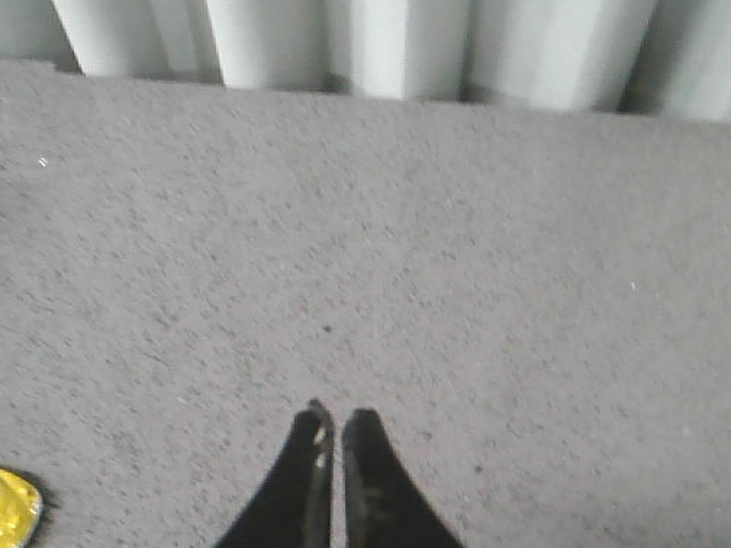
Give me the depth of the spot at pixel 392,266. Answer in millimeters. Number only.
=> 477
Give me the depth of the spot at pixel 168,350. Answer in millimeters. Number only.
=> 440
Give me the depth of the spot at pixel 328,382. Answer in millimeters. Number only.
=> 428
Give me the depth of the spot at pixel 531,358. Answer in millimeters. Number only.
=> 437
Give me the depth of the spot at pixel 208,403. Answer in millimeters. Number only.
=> 420
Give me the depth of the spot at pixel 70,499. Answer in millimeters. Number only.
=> 388
